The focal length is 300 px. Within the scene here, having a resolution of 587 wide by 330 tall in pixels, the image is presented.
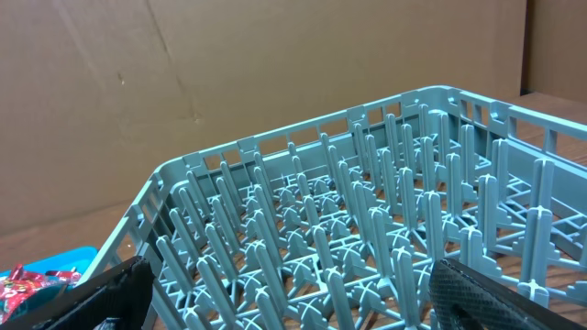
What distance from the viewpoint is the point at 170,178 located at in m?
0.476

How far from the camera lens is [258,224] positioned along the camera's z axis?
31.7 cm

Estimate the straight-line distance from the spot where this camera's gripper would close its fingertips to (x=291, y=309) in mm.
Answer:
208

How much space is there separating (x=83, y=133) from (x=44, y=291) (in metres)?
0.330

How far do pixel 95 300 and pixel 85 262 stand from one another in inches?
19.76

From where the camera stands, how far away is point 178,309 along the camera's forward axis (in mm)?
330

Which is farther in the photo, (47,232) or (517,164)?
(47,232)

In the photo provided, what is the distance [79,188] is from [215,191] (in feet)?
1.157

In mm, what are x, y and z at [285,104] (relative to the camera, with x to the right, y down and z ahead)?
(-10, -117, 583)

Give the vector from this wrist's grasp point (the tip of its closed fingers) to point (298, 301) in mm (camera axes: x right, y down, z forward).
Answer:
(8, 96, 188)

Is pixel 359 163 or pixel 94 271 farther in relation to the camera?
pixel 359 163

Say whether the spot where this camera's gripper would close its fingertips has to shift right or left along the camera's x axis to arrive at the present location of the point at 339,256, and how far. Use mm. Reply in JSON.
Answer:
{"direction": "right", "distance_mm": 54}

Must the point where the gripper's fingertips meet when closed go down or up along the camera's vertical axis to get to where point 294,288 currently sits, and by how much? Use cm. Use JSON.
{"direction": "down", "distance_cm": 9.3}

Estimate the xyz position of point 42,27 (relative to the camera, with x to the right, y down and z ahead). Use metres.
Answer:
(-0.422, -0.231, 0.501)

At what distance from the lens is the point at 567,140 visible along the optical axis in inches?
16.99

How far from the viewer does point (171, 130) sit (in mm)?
591

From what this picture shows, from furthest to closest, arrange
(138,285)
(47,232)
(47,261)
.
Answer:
1. (47,232)
2. (47,261)
3. (138,285)

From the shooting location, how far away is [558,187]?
30.0 cm

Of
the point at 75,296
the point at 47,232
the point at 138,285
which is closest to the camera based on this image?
the point at 75,296

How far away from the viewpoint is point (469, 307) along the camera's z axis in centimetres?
7.6

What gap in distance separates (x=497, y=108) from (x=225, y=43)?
0.433 m

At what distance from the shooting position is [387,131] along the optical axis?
1.581 feet

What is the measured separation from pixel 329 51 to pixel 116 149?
46.3 cm

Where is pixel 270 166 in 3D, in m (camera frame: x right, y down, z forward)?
(-0.035, 0.004, 0.503)

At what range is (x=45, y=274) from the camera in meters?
0.440

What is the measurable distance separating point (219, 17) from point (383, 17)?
29.0cm

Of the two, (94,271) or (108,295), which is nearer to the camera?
(108,295)
